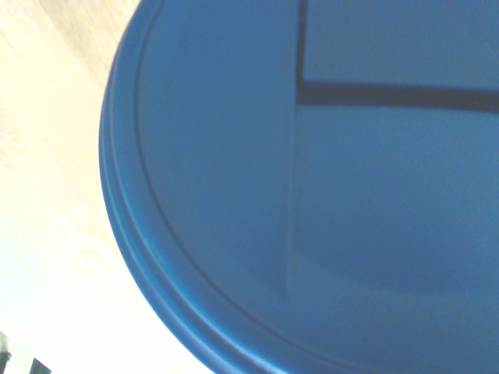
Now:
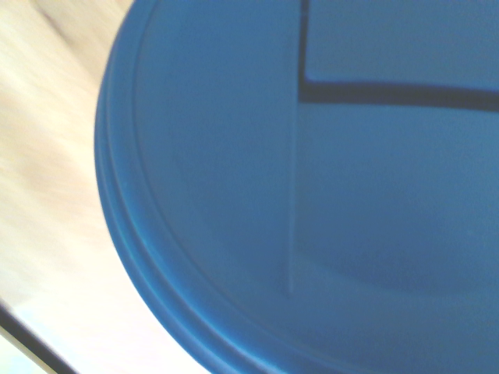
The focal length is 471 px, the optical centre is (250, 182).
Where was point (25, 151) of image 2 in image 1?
out of view
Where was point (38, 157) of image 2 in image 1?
out of view
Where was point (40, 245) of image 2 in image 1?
out of view
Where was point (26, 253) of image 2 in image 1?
out of view
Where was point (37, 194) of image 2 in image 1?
out of view
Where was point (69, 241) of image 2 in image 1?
out of view
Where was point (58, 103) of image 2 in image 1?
out of view
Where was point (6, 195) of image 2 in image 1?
out of view
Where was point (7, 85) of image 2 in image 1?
out of view
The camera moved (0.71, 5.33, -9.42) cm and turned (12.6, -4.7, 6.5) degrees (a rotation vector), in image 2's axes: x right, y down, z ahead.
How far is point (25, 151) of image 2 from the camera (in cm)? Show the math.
Match in image 1: out of view, so can't triangulate
Depth ~ 39.7 cm
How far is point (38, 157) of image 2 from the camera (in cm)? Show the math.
Match in image 1: out of view, so can't triangulate
Depth ~ 40.0 cm
